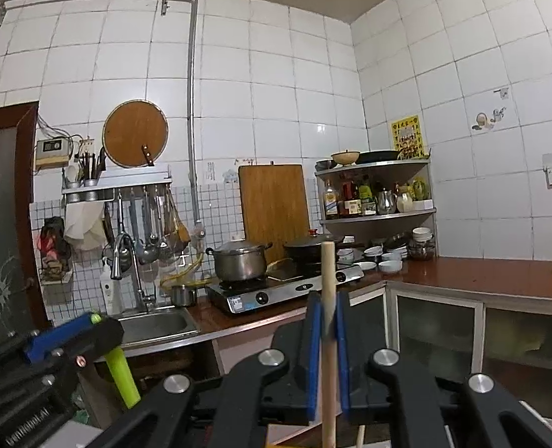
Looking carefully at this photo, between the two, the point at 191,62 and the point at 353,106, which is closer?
the point at 191,62

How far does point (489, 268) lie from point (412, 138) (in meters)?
1.036

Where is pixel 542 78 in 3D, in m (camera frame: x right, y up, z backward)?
(1.340, 0.769, -1.007)

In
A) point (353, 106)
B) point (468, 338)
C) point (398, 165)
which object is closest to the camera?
point (468, 338)

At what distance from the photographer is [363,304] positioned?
1446 mm

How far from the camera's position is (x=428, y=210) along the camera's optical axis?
1771mm

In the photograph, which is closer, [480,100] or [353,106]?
[480,100]

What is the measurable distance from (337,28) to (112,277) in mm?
2422

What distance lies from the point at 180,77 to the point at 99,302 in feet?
4.340

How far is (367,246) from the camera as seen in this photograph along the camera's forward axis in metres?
2.088

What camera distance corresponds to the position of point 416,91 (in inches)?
70.43

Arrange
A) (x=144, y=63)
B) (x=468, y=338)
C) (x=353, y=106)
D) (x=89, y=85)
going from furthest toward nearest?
(x=353, y=106)
(x=144, y=63)
(x=89, y=85)
(x=468, y=338)

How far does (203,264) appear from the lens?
166.1cm

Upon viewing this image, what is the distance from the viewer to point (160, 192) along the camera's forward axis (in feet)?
4.979

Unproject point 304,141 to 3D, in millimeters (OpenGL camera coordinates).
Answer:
(183, 553, -2000)

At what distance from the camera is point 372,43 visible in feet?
6.744

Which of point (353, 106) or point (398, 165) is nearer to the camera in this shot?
point (398, 165)

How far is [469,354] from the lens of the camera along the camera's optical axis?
1107 millimetres

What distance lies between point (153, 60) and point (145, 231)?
3.242ft

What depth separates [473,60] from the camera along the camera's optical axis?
1360mm

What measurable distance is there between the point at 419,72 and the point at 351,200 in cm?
101.5

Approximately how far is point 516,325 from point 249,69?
2.032 meters

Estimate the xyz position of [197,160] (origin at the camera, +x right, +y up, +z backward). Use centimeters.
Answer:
(-44.8, 34.9, -166.8)
